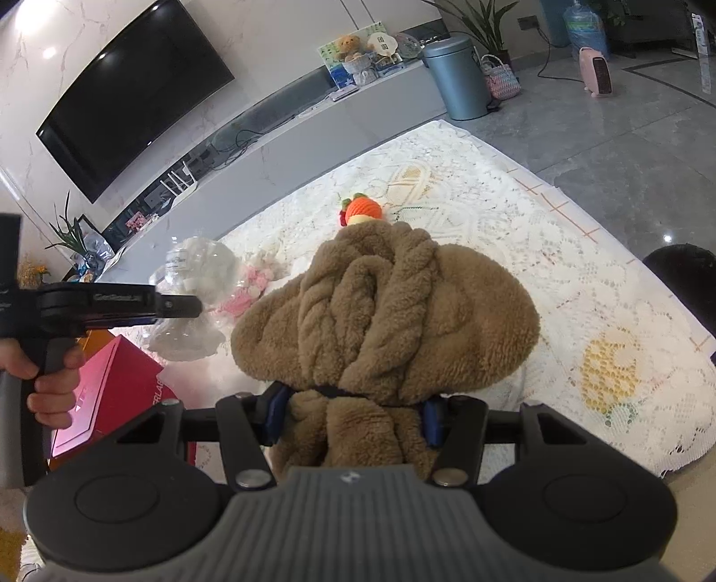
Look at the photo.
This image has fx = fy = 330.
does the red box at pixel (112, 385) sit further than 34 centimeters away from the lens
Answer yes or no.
No
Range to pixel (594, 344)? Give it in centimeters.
18.2 centimeters
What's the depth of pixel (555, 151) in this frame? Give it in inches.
36.4 inches
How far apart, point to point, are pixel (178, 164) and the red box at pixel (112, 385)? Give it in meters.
1.819 meters
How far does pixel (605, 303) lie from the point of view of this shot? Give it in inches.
7.5 inches
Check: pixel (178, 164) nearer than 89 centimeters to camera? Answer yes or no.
No
